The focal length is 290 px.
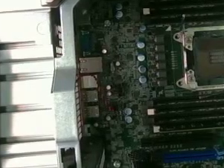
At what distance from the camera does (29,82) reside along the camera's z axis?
0.38 metres

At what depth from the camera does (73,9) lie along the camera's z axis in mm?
218

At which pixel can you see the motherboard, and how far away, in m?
(116, 60), 0.352 m

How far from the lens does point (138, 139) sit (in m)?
0.36

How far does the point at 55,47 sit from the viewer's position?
219 millimetres

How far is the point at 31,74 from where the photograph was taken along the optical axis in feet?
1.24

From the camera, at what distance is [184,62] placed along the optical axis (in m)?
0.34

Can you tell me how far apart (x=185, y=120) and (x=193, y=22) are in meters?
0.12

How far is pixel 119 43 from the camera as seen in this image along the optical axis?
1.151ft

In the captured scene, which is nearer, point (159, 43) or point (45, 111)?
point (159, 43)

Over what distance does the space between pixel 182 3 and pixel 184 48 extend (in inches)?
2.13

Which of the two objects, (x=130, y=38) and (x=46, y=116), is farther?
(x=46, y=116)

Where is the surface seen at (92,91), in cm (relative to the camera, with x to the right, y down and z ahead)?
(-2.2, 0.9, 34.0)

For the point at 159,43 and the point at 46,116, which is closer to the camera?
the point at 159,43

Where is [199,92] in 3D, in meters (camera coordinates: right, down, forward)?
(0.106, 0.010, 0.348)

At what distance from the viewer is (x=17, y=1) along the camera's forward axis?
37.1cm

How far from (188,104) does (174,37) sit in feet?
0.27

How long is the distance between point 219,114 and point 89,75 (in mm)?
163
